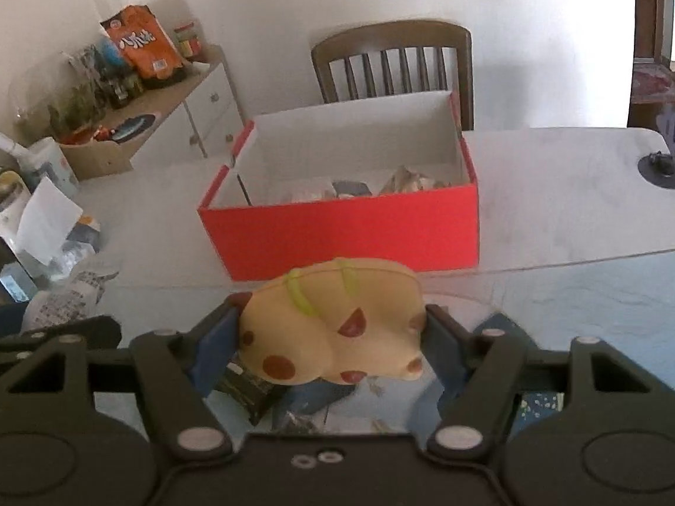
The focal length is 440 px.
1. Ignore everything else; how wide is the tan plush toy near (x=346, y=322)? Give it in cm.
About 3.8 cm, judging by the image.
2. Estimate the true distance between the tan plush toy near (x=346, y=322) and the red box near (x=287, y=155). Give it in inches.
Roughly 19.6 in.
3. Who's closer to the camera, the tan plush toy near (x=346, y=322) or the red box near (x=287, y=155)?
Should be the tan plush toy.
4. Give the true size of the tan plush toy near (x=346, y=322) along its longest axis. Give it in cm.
Roughly 5.5 cm.
